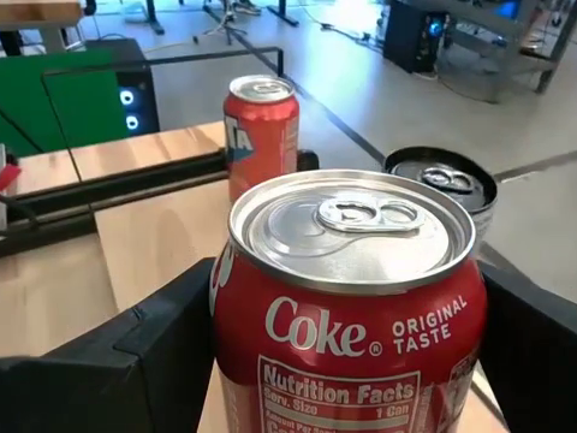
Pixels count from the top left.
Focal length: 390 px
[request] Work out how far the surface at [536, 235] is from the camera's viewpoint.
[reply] approximately 171.0 cm
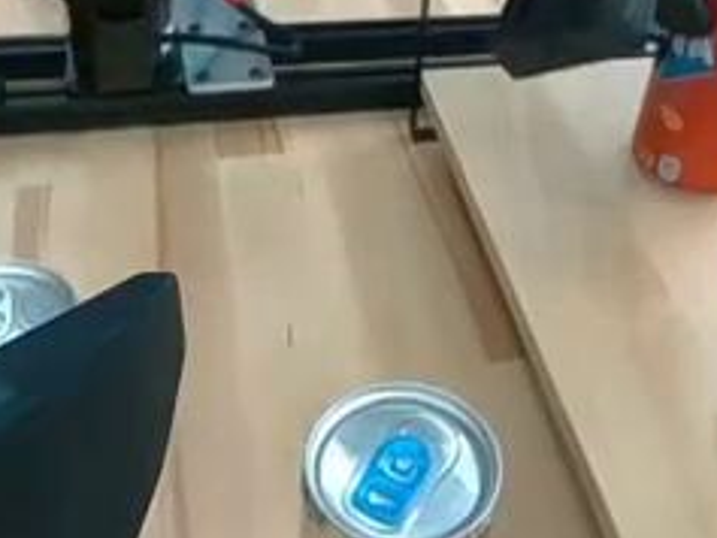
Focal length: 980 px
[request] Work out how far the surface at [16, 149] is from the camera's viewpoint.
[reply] approximately 56.1 cm
